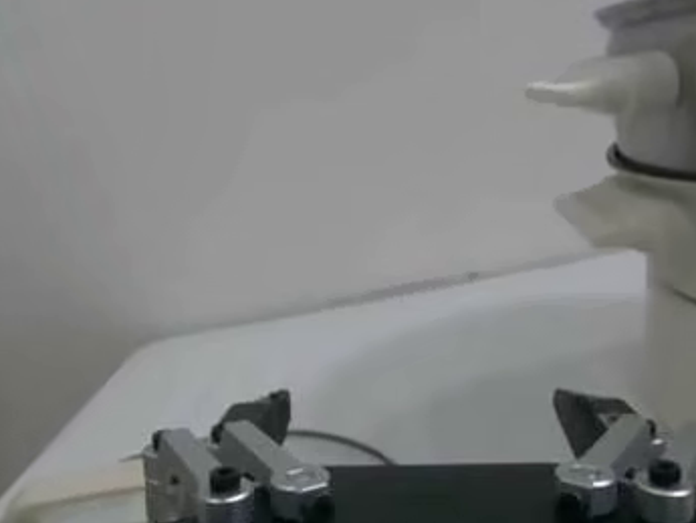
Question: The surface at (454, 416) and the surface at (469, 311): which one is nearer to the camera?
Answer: Should be the surface at (454, 416).

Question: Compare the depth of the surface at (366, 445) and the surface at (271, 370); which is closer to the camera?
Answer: I'd say the surface at (366, 445).

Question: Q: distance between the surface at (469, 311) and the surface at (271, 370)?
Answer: Around 6.9 inches, point to point.

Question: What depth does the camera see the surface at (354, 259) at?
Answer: About 25.9 inches.

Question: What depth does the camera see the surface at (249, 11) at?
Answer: Roughly 23.6 inches.

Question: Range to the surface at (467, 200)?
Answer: About 25.1 inches from the camera.

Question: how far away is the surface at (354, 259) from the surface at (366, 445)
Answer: Roughly 11.0 inches.

